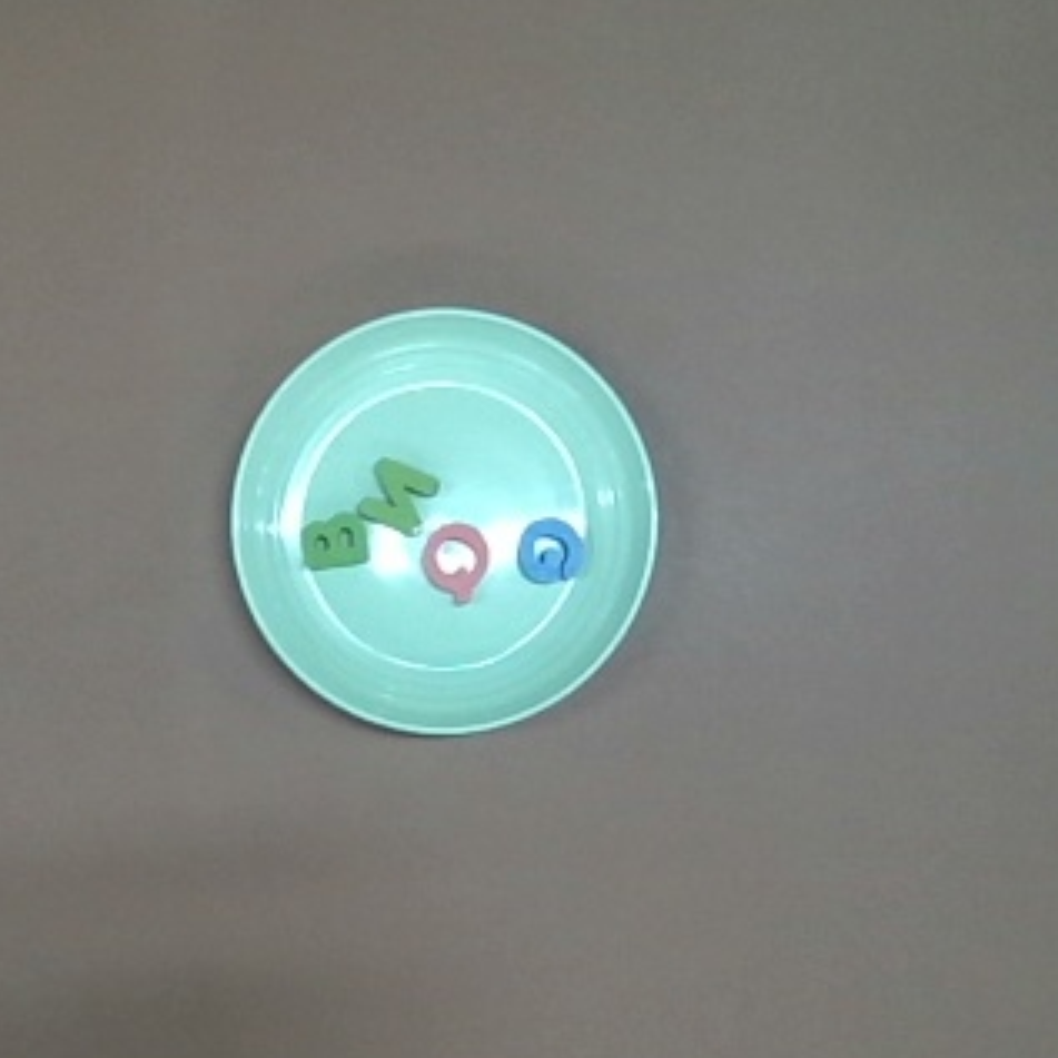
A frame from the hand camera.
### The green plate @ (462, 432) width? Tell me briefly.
The green plate @ (462, 432): about 198mm.

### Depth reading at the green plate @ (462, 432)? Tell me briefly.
Close to 619mm.

